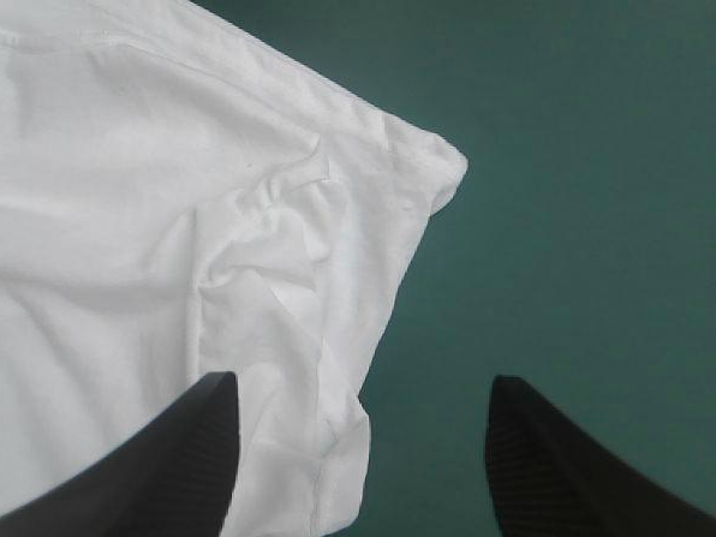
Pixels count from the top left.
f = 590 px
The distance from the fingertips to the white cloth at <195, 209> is 18.7 centimetres.
